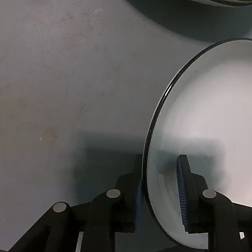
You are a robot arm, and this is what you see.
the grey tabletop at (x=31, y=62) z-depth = 10.2 cm
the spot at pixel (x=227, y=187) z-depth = 13.0 cm
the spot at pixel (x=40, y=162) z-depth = 11.1 cm
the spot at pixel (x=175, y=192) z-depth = 11.9 cm
